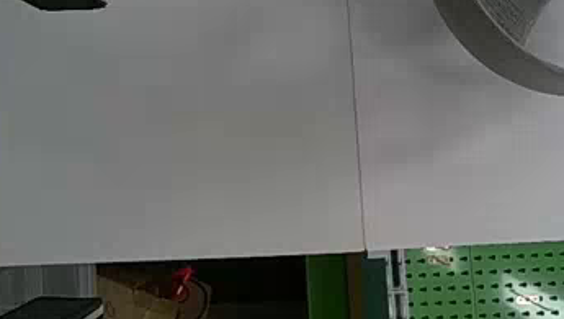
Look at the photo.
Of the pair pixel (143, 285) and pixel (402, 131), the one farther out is pixel (143, 285).
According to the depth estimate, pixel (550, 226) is 0.391 m from the camera.
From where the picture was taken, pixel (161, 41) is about 0.420 m away.
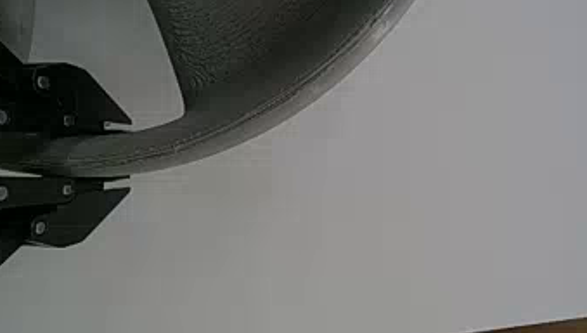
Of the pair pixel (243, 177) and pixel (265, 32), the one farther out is pixel (243, 177).
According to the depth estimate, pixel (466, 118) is 0.218 m from the camera.
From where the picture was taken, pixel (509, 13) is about 0.207 m away.
